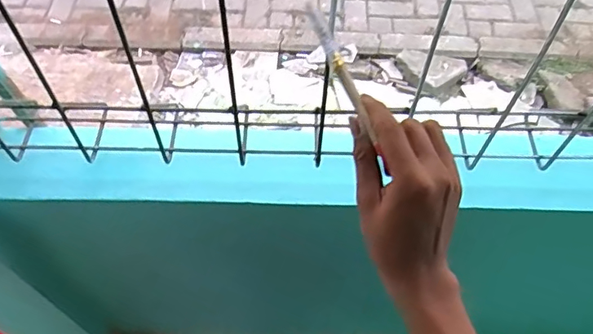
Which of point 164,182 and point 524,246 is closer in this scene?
point 164,182

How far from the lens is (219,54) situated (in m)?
2.048

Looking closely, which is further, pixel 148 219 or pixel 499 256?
pixel 499 256

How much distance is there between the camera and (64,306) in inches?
40.76

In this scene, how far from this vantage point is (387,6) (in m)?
2.173

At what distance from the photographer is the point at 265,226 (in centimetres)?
113.9

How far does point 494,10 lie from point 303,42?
0.892 m

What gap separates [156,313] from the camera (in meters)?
1.118

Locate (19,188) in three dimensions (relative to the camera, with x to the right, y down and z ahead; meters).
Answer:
(-0.383, 0.029, 0.687)

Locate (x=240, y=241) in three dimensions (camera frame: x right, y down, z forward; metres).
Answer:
(-0.129, 0.171, 1.132)

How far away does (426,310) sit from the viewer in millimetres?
360

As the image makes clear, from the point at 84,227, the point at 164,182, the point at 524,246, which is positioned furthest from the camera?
the point at 524,246

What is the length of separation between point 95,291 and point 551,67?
76.86 inches

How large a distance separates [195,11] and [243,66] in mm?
352

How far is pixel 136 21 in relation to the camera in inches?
82.62

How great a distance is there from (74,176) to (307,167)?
0.327 m

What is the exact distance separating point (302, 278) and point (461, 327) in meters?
0.830

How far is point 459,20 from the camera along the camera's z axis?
218.6 cm

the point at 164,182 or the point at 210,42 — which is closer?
the point at 164,182

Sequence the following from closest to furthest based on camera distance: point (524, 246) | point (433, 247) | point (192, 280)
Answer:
point (433, 247) < point (192, 280) < point (524, 246)

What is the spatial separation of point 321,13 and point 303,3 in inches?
3.79

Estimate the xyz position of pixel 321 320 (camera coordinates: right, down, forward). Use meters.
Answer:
(0.061, 0.368, 1.172)

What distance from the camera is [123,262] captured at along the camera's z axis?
1.042 m
